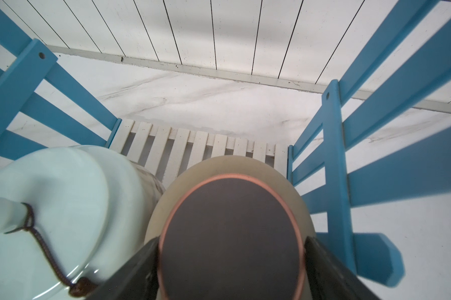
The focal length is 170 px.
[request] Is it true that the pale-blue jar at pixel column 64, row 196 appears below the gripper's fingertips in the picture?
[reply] No.
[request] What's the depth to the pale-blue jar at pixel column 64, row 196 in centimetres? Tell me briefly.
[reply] Roughly 11.6 cm.
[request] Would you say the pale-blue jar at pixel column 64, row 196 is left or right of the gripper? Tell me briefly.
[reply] Looks like left.
